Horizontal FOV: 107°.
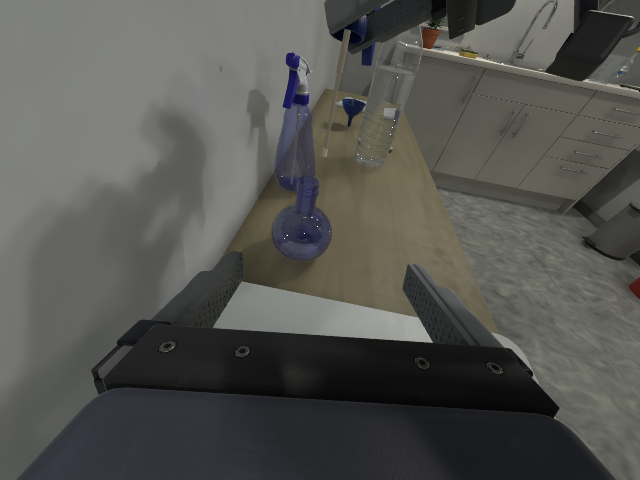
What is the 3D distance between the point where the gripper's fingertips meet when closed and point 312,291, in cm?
17.0

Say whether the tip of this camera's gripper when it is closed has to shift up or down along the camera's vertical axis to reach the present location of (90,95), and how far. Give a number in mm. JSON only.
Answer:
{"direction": "up", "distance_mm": 100}

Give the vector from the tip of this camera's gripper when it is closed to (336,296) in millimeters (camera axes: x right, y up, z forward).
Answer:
(20, -57, 162)

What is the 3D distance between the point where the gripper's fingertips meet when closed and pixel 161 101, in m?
0.177

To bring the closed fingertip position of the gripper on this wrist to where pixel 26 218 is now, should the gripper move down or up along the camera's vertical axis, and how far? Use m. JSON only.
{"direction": "up", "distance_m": 0.031}

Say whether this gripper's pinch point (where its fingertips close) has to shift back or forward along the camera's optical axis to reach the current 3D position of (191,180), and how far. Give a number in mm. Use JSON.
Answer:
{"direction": "forward", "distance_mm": 74}

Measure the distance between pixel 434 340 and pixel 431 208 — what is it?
1.531 feet

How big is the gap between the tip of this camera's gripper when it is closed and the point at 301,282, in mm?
177

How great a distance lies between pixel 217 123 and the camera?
26.3 cm

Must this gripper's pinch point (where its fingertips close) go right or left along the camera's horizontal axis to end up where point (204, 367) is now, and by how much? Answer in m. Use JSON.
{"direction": "left", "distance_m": 0.033}

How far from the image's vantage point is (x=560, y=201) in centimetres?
209.8

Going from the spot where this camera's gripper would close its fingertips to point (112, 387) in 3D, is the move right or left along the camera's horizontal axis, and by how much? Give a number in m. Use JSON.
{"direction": "left", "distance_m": 0.053}

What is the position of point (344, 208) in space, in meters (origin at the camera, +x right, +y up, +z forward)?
(0.050, 0.064, 0.478)

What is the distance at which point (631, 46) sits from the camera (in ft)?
5.767

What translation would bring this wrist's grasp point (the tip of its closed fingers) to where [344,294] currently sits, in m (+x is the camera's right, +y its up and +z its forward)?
(0.031, -0.055, 0.166)

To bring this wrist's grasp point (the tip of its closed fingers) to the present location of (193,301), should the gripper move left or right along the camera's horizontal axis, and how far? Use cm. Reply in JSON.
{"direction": "left", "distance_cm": 5.9}

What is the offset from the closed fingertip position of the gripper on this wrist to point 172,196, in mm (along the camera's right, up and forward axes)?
(-136, 60, 50)

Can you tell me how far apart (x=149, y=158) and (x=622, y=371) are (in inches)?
74.32

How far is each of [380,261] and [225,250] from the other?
24.5cm

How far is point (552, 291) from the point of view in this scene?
1390 millimetres
